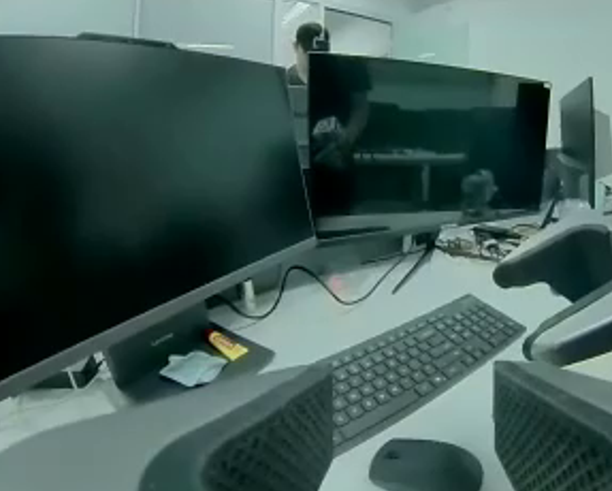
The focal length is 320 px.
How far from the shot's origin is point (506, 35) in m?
2.138

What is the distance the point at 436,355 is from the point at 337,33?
11.256 feet

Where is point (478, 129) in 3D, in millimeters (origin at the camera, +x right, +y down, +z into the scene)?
(368, -257, 603)

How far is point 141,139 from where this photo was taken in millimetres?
369

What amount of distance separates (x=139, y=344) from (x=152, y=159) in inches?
10.04

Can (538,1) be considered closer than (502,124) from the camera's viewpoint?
No

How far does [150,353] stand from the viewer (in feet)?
1.560

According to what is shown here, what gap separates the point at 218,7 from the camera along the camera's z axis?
2449 millimetres

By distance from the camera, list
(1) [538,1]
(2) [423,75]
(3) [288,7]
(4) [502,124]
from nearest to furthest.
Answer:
(2) [423,75]
(4) [502,124]
(1) [538,1]
(3) [288,7]

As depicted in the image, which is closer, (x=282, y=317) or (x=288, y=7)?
(x=282, y=317)

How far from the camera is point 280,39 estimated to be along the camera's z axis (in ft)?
9.022

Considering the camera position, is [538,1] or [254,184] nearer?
[254,184]

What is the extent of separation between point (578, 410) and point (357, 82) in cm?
58.9

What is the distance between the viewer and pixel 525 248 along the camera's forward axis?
208mm

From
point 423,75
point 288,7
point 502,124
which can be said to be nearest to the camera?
point 423,75

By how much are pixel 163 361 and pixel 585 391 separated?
1.741 feet

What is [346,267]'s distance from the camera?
0.766 metres

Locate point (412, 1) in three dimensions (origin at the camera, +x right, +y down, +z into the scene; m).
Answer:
(1.067, -2.888, 3.013)

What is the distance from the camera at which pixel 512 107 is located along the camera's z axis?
59.3 cm

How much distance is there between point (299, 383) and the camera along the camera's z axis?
10.5cm

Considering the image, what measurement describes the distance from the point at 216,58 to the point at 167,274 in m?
0.295

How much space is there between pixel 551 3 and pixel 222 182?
308.2 cm

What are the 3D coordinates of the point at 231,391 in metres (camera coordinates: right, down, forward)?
(-0.023, 0.043, 0.097)
